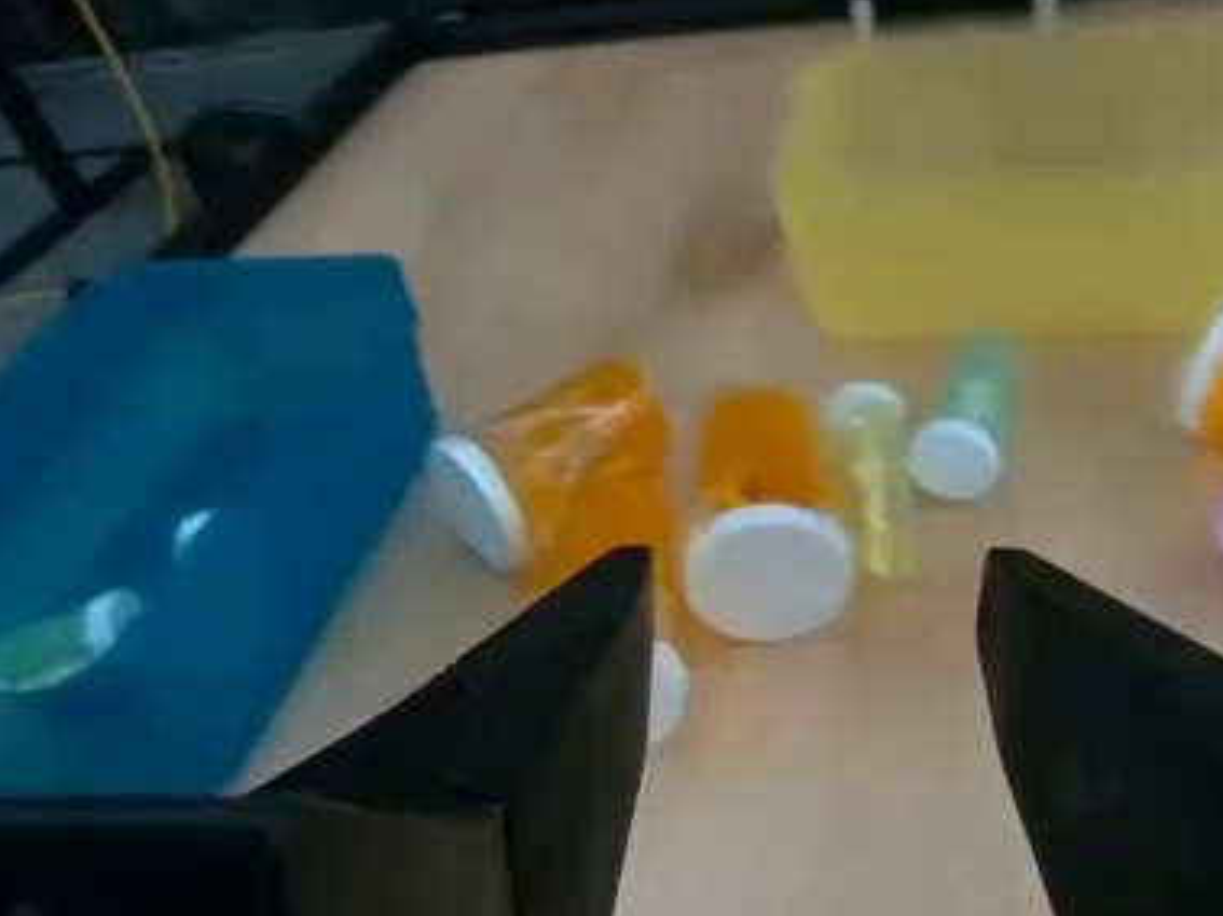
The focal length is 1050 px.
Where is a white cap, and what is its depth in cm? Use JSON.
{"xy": [768, 551], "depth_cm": 27.4}
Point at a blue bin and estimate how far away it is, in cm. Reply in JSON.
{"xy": [37, 629], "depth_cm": 31.5}
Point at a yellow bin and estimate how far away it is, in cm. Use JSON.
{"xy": [1049, 186], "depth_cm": 33.1}
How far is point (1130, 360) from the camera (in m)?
0.363
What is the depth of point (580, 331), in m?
0.435
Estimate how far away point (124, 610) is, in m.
0.310
